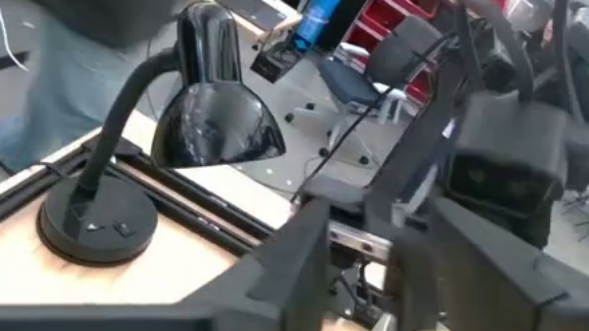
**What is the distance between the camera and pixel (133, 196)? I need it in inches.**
Depth: 23.0 in.

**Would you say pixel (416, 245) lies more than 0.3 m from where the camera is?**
Nope.

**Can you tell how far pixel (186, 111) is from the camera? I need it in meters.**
It's 0.407 m away.

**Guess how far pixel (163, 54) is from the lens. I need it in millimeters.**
Somewhere near 440 mm.

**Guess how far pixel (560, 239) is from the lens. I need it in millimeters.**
Its depth is about 3831 mm.

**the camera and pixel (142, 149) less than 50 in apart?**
Yep.

